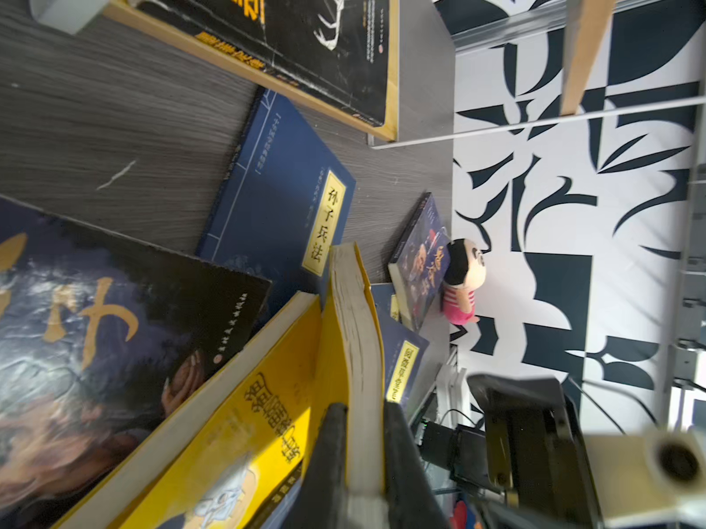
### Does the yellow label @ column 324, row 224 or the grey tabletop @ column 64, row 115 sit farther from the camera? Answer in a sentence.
Seen from the camera, of the yellow label @ column 324, row 224 and the grey tabletop @ column 64, row 115 the further one is the yellow label.

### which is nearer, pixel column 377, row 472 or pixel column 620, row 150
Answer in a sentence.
Comparing pixel column 377, row 472 and pixel column 620, row 150, the smaller distance from the camera belongs to pixel column 377, row 472.

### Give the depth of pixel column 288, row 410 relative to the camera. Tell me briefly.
The depth of pixel column 288, row 410 is 23.3 centimetres.

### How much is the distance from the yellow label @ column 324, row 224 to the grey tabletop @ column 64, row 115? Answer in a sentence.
The distance of the yellow label @ column 324, row 224 from the grey tabletop @ column 64, row 115 is about 18.1 centimetres.

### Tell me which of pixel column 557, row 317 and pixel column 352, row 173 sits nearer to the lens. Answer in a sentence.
When pixel column 557, row 317 and pixel column 352, row 173 are compared by distance to the camera, the closer is pixel column 352, row 173.

